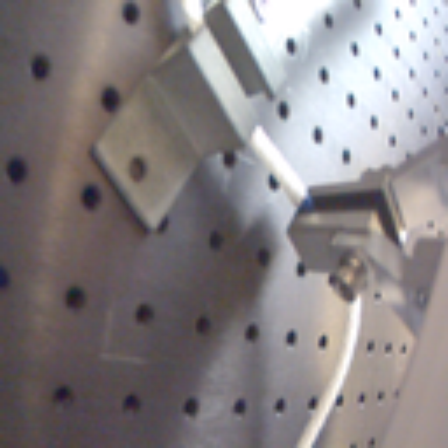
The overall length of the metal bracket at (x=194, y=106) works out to 45 millimetres.
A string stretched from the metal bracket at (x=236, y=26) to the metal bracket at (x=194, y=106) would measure 23 millimetres.
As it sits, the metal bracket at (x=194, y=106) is 29 millimetres tall.
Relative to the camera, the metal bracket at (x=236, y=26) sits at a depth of 107 millimetres.
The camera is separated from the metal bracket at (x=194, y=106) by 113 millimetres.
